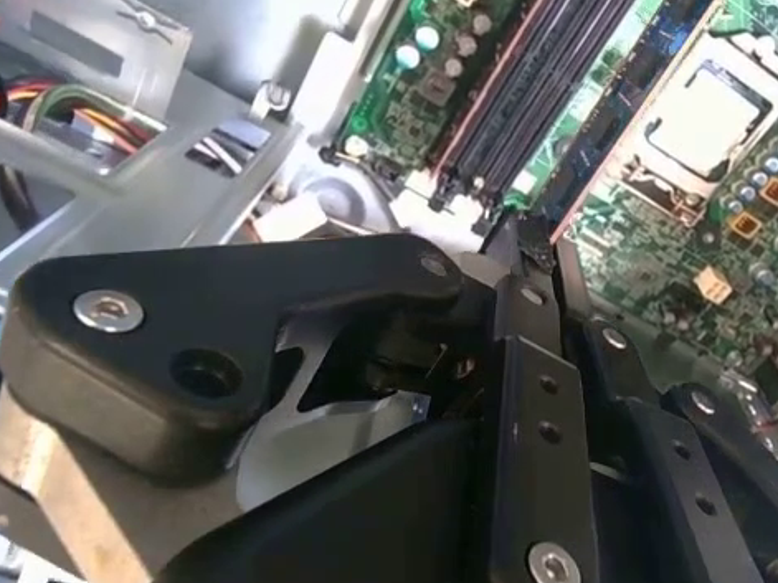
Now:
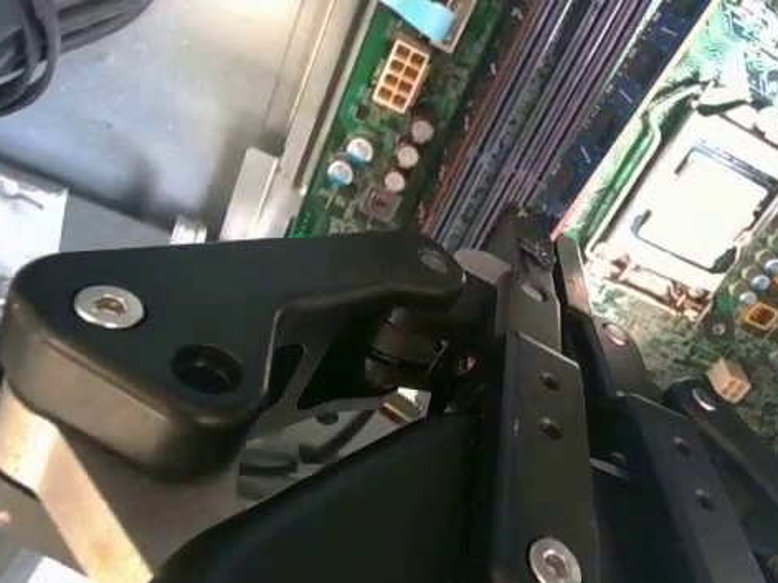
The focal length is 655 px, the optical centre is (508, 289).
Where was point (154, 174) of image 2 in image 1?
[239, 51]
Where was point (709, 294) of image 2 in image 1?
[703, 202]
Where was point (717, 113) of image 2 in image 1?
[724, 36]
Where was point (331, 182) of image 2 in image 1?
[396, 66]
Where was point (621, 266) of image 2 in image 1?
[632, 169]
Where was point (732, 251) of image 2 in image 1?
[725, 163]
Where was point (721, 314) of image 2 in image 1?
[711, 223]
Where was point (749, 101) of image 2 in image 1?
[750, 30]
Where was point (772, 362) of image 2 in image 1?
[751, 273]
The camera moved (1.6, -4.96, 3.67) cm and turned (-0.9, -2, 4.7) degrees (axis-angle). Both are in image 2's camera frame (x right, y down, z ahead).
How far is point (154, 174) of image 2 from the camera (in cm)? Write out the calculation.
Match in image 1: (239, 51)
Lens distortion: small
Corrected for the turn = (239, 51) rotated by (0.9, 2, -4.7) degrees = (245, 65)
Shift in y = 65 − 174 = -109 px
Pixels from centre = 65 − 289 = -224 px
Depth = (focal length × move down − pixels from centre × move ahead) ÷ shift = (655 × (-4.96) − (-224) × 3.67) ÷ (-109) = (-3248.8 − (-822.08)) ÷ (-109) = -2426.72 ÷ (-109) = 22.3 cm
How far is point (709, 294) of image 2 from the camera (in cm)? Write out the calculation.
Match in image 1: (703, 202)
Lens distortion: small
Corrected for the turn = (703, 202) rotated by (0.9, 2, -4.7) degrees = (720, 174)
Shift in y = 174 − 294 = -120 px
Pixels from centre = 174 − 289 = -115 px
Depth = (focal length × move down − pixels from centre × move ahead) ÷ shift = (655 × (-4.96) − (-115) × 3.67) ÷ (-120) = (-3248.8 − (-422.05)) ÷ (-120) = -2826.75 ÷ (-120) = 23.6 cm
